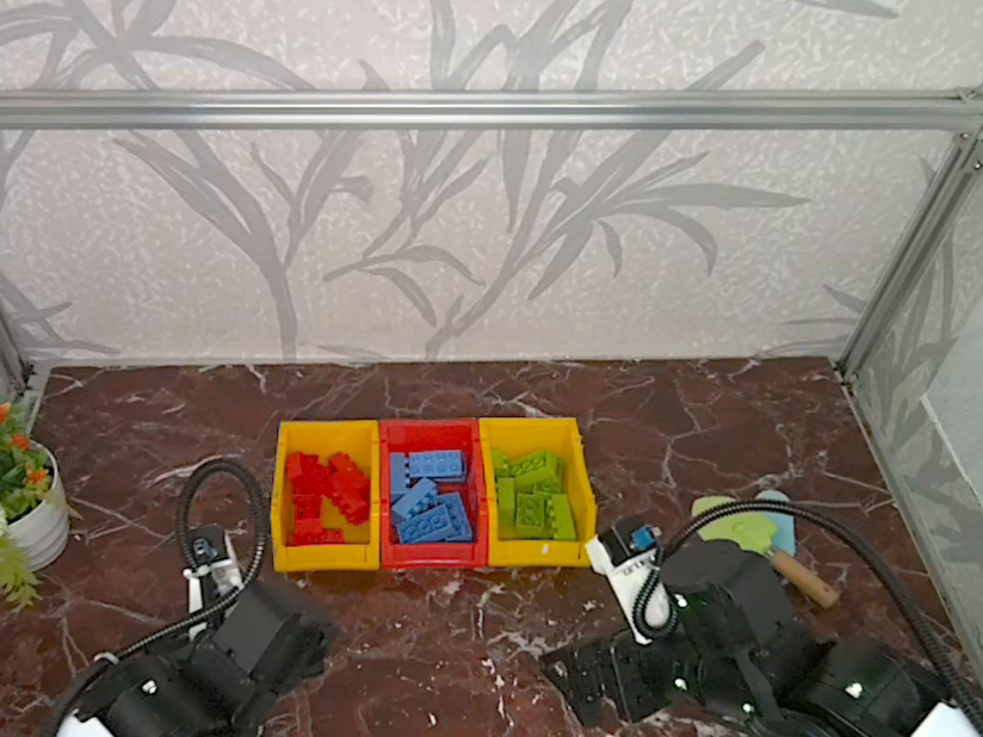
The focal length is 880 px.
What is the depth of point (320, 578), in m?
1.013
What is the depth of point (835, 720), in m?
0.510
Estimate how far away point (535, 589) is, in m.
1.009
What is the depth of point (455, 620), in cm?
98.4
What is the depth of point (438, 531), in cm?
101.0
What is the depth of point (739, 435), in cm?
116.0
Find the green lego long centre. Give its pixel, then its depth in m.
(523, 512), 1.044 m
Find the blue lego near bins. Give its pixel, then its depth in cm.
(421, 464), 108.5 cm
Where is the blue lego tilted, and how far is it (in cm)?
(426, 514), 103.3 cm
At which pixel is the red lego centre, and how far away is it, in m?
(311, 481), 1.040 m
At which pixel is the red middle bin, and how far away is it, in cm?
(401, 438), 111.2 cm
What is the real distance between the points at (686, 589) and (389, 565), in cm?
47.3
